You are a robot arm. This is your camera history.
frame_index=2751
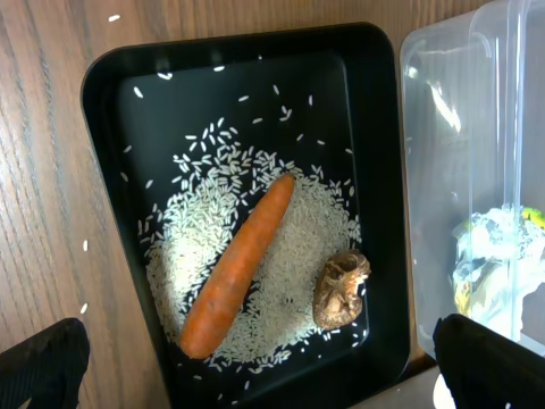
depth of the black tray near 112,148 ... 207 mm
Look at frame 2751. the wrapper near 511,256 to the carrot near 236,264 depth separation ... 88 mm
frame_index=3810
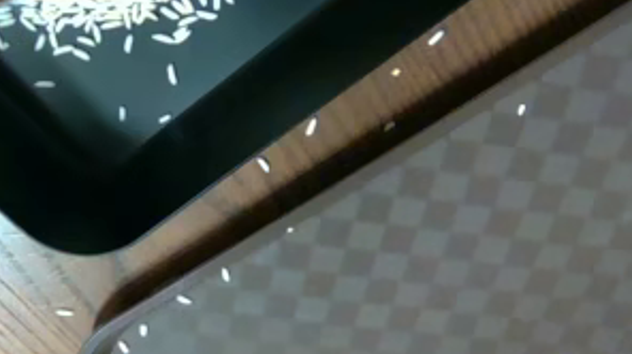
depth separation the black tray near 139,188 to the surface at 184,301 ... 48 mm
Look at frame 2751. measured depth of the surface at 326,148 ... 271 mm
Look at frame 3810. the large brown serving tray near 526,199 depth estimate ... 274 mm
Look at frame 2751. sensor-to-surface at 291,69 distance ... 247 mm
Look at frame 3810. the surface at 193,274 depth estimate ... 262 mm
